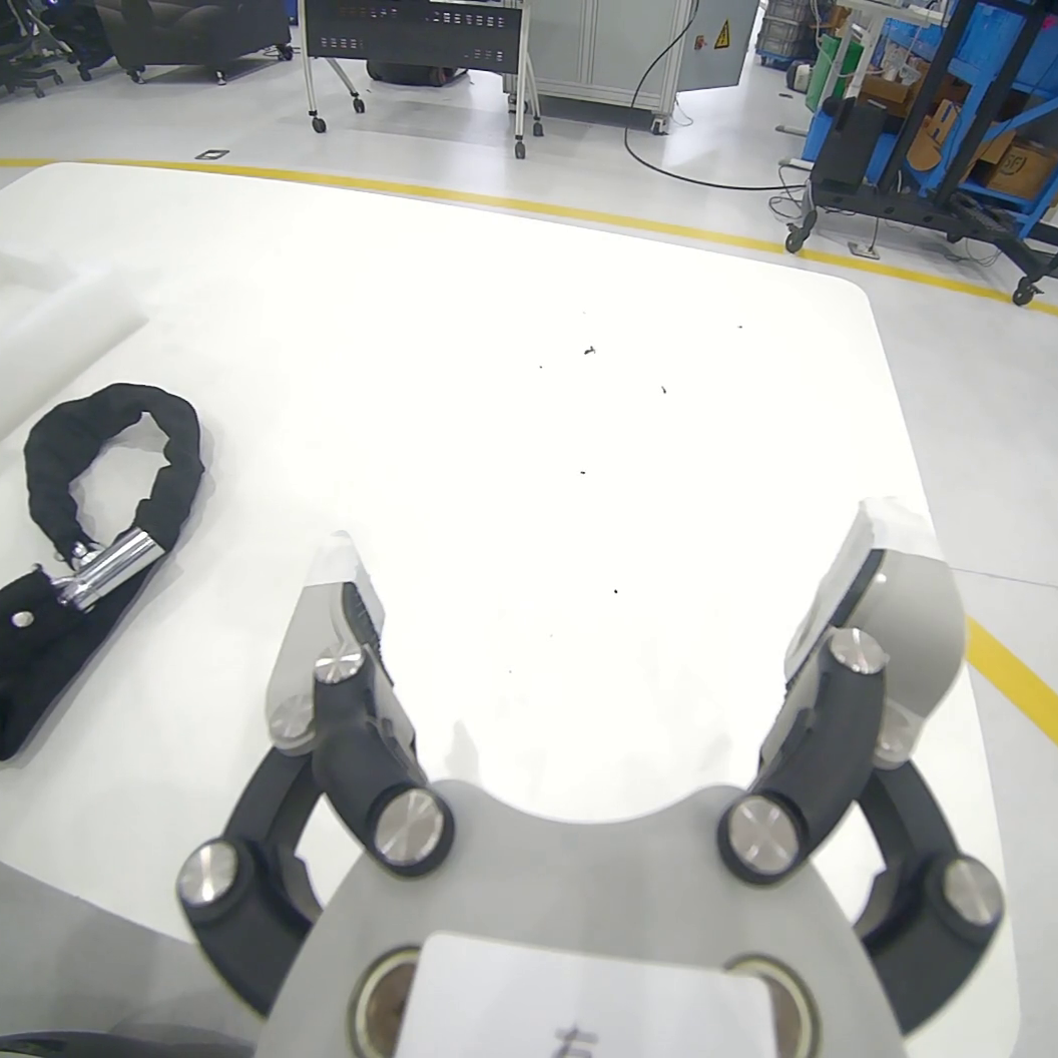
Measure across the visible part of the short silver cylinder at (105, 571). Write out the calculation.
Physical span: about 4.8 cm
Opposite edges: (64, 603), (151, 538)
Apparent span = sqrt((151 - 64)^2 + (603 - 538)^2) = 109 px
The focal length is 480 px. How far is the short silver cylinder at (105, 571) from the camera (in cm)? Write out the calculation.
Distance = focal length * physical span / apparent span = 480 * 4.8 / 109 = 21.1 cm
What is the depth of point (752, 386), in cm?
38.3
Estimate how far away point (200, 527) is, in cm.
27.6
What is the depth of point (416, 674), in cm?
24.3
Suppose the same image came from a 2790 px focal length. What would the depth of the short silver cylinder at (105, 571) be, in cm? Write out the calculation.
Distance = focal length * physical span / apparent span = 2790 * 4.8 / 109 = 122.9 cm
